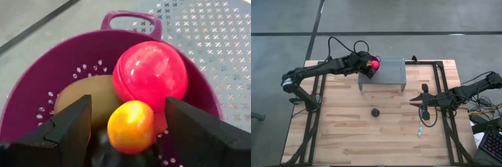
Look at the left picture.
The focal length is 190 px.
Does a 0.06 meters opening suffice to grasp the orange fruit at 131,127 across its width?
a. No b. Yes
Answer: b. Yes
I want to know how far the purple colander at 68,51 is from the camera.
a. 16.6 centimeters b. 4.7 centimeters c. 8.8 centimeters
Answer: a. 16.6 centimeters
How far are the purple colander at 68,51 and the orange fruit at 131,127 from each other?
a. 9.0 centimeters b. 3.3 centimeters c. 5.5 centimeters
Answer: a. 9.0 centimeters
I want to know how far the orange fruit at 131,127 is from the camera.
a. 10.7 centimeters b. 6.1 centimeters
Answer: a. 10.7 centimeters
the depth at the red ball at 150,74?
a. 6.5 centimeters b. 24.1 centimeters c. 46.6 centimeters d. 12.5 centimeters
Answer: d. 12.5 centimeters
